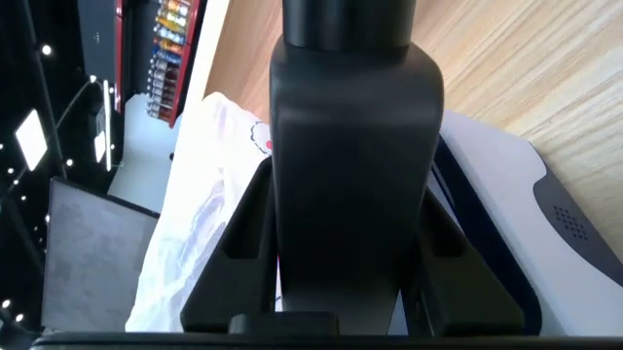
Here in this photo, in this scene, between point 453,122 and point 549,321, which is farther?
point 453,122

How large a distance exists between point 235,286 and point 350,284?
0.03m

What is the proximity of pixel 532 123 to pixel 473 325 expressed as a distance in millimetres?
143

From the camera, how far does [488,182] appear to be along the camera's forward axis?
0.354 ft

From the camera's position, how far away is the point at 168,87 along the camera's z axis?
1859 mm

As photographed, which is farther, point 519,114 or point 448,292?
point 519,114

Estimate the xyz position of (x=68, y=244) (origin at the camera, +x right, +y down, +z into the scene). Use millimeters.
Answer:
(-472, 137, 620)

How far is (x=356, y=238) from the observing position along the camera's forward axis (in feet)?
0.26

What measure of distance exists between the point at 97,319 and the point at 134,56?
61.54 inches

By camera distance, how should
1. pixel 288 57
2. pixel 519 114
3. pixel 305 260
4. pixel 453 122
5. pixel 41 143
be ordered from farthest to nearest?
1. pixel 41 143
2. pixel 519 114
3. pixel 453 122
4. pixel 305 260
5. pixel 288 57

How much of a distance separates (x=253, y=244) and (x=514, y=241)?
7.5 cm

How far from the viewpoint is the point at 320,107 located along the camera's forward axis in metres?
0.06

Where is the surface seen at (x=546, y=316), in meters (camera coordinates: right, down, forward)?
(0.060, 0.036, 0.081)

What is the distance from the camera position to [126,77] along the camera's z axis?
1.88 m

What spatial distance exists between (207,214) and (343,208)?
0.34 metres

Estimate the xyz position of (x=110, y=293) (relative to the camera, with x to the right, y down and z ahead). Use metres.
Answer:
(-0.446, 0.265, 0.708)

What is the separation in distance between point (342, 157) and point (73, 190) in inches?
25.82

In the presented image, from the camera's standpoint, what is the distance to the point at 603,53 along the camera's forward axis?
0.14 meters

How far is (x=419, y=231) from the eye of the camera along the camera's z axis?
8.9 centimetres

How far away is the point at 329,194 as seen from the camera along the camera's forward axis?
7.0 centimetres

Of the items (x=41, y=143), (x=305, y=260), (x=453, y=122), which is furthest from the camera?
(x=41, y=143)

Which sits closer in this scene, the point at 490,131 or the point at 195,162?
the point at 490,131

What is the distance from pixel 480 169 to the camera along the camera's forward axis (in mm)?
112
